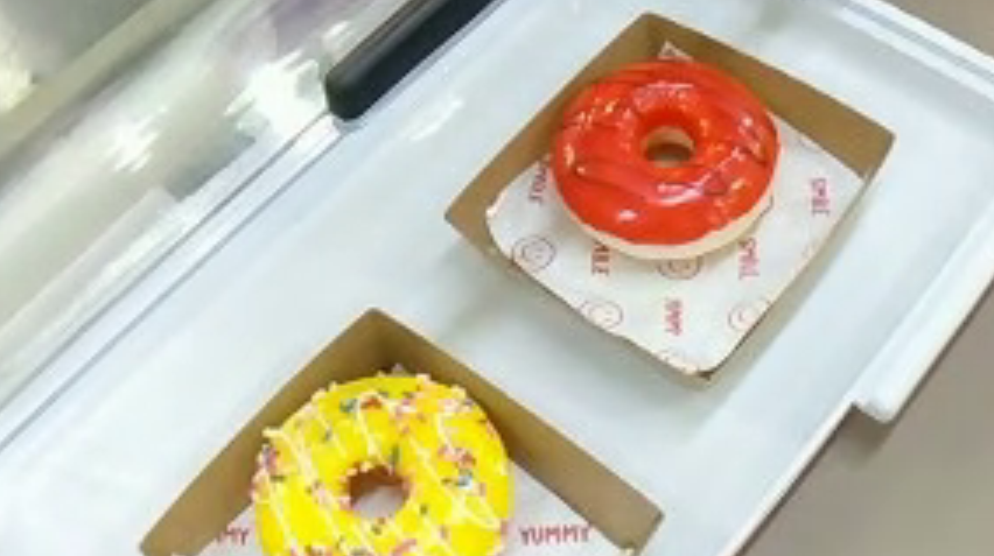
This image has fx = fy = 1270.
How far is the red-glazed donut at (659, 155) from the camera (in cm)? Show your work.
Real size ≈ 9.0 cm
Edges: (551, 159), (775, 159)
Size in pixels = 775 - 551 = 224 px
Depth = focal length * real size / size in pixels = 1270 * 9.0 / 224 = 51.0 cm
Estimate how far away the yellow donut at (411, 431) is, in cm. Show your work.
Real size ≈ 9.1 cm
Edges: (253, 498), (509, 498)
Size in pixels = 509 - 253 = 256 px
Depth = focal length * real size / size in pixels = 1270 * 9.1 / 256 = 45.1 cm
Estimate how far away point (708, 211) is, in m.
0.50
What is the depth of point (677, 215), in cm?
49.4
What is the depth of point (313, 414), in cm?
45.2
